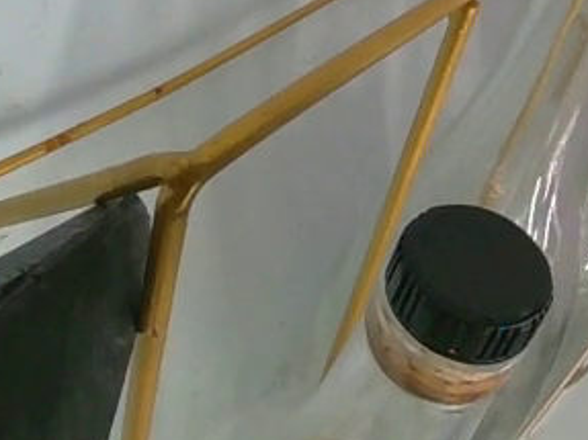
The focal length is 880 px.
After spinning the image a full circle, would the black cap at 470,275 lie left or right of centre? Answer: Right.
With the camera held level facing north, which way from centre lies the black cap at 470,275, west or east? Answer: East.
